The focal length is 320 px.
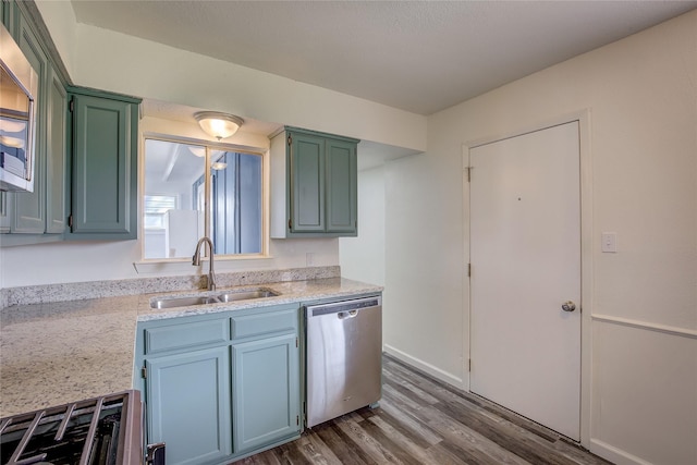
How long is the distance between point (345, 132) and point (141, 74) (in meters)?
1.44

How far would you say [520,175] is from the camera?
7.79 feet

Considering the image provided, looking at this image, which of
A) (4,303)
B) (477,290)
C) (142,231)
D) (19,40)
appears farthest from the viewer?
(477,290)

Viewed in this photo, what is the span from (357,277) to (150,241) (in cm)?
258

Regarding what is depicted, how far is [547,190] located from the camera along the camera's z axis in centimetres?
221

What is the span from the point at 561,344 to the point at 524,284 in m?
0.44

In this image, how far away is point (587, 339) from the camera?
2.01 meters

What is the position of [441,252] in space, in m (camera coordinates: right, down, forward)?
(0.85, 0.18, 2.96)

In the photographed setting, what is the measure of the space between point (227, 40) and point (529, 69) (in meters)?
2.01

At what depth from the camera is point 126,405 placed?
82cm

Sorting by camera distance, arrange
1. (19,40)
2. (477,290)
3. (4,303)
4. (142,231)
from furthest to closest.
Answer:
(477,290)
(142,231)
(4,303)
(19,40)

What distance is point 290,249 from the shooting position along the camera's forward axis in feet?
9.09

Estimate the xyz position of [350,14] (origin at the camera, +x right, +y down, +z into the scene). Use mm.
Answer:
(9, -1148, 1712)

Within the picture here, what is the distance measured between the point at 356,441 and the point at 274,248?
152cm

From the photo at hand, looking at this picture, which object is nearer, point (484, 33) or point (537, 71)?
point (484, 33)

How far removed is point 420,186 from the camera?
318cm

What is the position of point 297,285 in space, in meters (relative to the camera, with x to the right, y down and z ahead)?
(-0.39, 0.41, 2.50)

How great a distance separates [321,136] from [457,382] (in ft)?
7.77

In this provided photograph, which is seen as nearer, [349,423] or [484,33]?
[484,33]

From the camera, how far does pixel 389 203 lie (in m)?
3.59

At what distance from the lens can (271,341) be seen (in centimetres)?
200

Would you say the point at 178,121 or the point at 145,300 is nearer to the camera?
the point at 145,300

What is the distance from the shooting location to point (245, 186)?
107 inches
